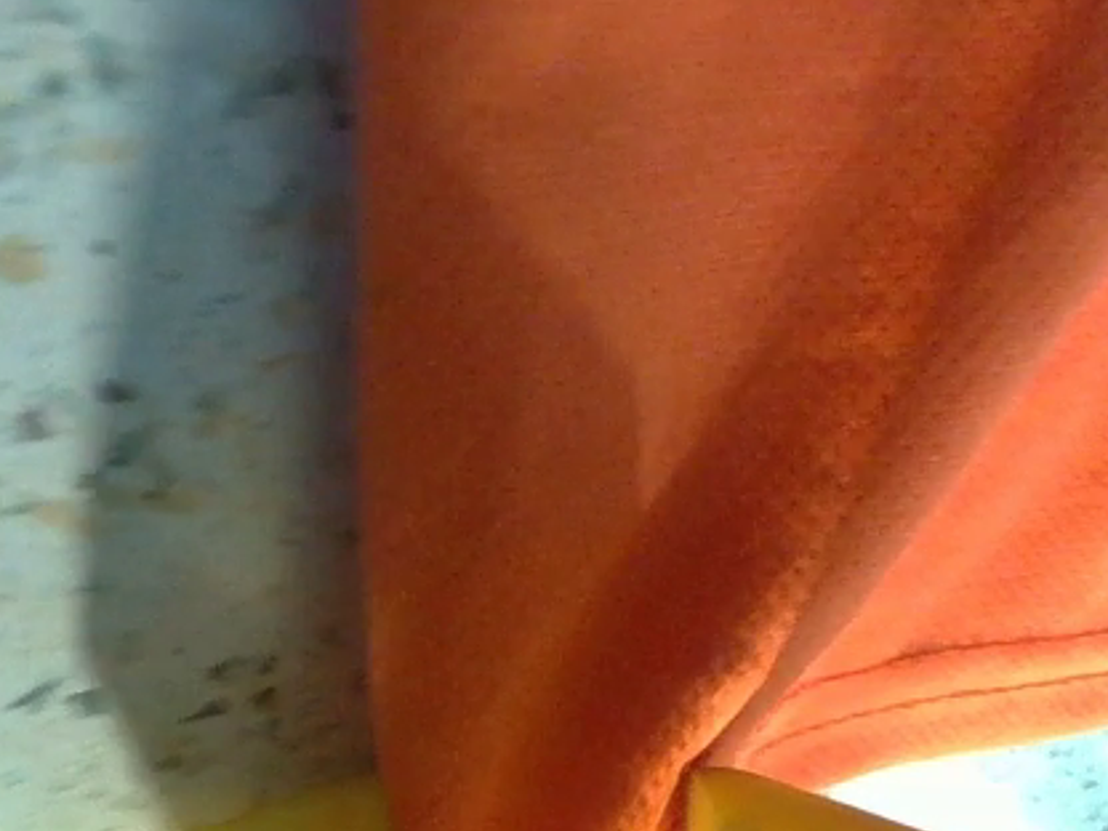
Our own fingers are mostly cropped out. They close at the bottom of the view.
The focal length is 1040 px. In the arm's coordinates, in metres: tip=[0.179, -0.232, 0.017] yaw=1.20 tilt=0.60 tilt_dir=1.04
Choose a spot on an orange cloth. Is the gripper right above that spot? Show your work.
Orange cloth: pixel (877, 262)
Where the gripper would land: (557, 821)
Error right in the picture ≈ 0.029 m
Error up in the picture ≈ 0.048 m
Picture right, in the arm's axes = (cos(yaw), sin(yaw)) = (cos(1.20), sin(1.20)) = (0.362, 0.932)
Picture up, in the arm's axes = (-sin(yaw), cos(yaw)) = (-0.932, 0.362)
Move = error right * picture right + error up * picture up = 0.029 * (0.362, 0.932) + 0.048 * (-0.932, 0.362) = (-0.034, 0.044) m
Goal = tip + move = (0.179, -0.232) + (-0.034, 0.044) = (0.145, -0.188) m
Distance to move = sqrt((-0.034)^2 + 0.044^2) = 0.056 m
Lined up (within 0.02 m)? 0.056 >= 0.02, so no
